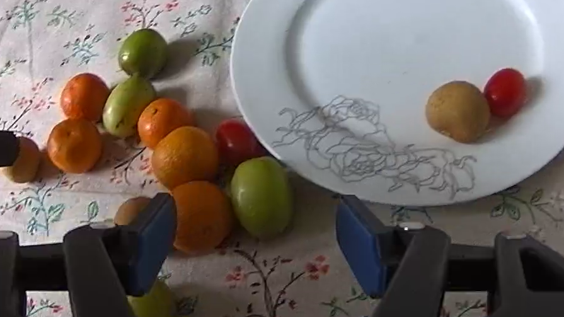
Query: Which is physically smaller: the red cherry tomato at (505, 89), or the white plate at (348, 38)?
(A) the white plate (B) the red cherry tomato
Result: (B) the red cherry tomato
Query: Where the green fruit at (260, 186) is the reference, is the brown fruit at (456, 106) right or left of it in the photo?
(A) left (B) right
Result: (B) right
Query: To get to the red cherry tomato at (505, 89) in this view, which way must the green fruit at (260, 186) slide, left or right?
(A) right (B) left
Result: (A) right
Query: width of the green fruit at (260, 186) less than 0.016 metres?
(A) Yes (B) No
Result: (B) No
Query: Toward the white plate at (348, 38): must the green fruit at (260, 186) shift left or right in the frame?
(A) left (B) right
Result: (B) right
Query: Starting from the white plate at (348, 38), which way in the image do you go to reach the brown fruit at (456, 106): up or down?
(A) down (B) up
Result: (A) down
